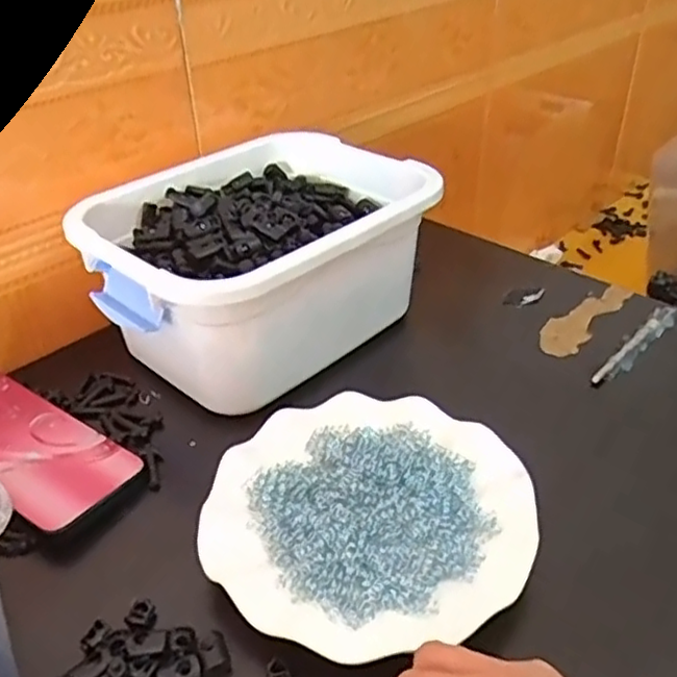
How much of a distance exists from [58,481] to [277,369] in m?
0.16

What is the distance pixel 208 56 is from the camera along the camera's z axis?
57.1 centimetres

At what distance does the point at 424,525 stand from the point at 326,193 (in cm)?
31.3

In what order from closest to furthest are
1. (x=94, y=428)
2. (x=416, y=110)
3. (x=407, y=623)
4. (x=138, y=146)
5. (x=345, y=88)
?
(x=407, y=623) < (x=94, y=428) < (x=138, y=146) < (x=345, y=88) < (x=416, y=110)

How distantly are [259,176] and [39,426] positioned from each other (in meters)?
0.28

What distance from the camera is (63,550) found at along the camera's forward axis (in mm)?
413

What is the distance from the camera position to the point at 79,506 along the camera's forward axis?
0.41 metres

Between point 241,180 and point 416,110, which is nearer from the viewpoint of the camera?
point 241,180

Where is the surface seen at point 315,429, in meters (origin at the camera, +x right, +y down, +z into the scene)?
(-0.015, 0.060, 0.458)

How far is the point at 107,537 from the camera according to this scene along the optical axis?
42.5 cm

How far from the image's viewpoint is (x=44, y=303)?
538mm

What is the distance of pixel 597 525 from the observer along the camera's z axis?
1.706 feet

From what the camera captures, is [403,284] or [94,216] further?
[403,284]

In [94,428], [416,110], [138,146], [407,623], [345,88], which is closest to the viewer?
[407,623]

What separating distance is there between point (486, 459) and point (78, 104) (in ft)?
1.25

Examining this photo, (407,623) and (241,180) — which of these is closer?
(407,623)

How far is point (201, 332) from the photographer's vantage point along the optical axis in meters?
0.45

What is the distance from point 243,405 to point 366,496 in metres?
0.13

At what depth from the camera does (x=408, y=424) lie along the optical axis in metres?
0.46

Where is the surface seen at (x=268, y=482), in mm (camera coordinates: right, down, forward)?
(-42, 86, 417)

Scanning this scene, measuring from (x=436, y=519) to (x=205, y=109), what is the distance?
0.39 meters

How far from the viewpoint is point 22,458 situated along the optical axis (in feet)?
1.44

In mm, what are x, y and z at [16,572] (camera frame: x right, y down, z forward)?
(-185, 135, 401)
